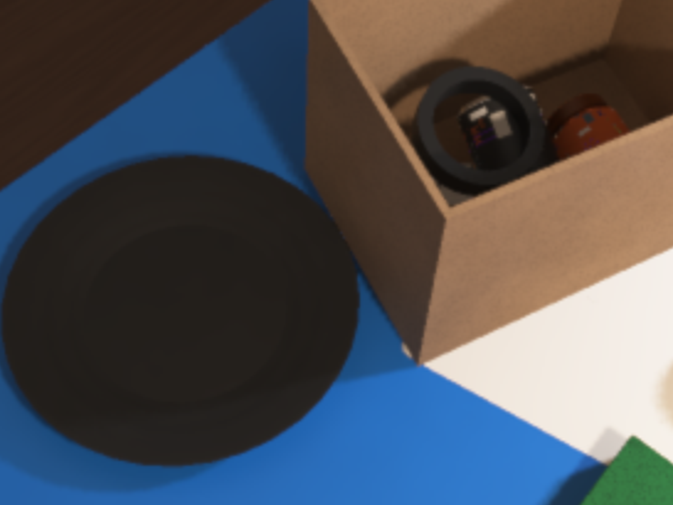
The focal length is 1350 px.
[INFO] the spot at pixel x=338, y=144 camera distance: 100.9 centimetres
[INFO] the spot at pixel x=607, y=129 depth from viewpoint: 107.5 centimetres
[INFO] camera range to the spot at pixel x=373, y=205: 98.8 centimetres
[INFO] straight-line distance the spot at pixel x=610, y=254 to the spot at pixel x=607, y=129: 10.7 centimetres
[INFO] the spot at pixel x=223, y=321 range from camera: 105.4 centimetres
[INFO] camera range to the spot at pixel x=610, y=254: 104.4 centimetres
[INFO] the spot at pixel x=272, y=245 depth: 108.6 centimetres
